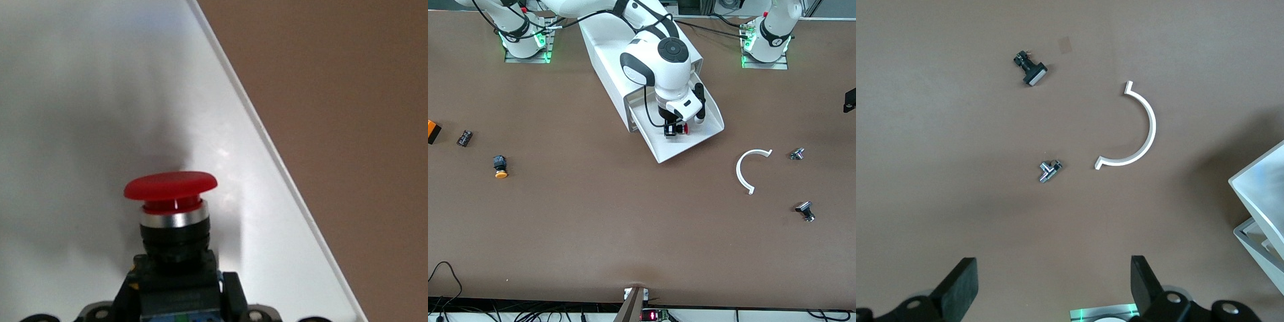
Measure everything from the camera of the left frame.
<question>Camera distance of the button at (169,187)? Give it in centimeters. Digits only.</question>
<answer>12.6</answer>
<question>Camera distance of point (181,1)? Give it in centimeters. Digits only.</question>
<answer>16.6</answer>
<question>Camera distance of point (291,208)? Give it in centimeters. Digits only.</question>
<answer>18.1</answer>
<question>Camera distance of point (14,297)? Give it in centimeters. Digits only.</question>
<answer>16.2</answer>
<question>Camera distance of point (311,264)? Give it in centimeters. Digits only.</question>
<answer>18.4</answer>
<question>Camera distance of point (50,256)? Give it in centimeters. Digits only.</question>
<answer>16.4</answer>
